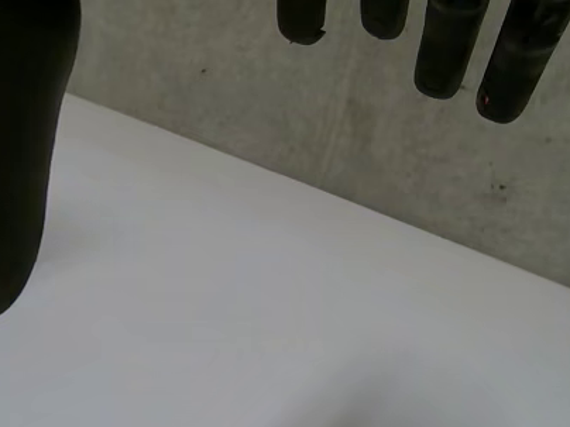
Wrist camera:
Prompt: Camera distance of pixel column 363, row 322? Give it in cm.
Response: approx. 46.2 cm

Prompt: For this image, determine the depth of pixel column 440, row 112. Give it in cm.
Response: approx. 62.8 cm

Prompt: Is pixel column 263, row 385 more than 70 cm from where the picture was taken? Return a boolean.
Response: false

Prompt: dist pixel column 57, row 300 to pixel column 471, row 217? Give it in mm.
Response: approx. 449 mm

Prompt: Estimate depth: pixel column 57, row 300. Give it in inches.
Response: approx. 15.7 in

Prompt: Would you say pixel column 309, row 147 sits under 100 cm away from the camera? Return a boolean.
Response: true

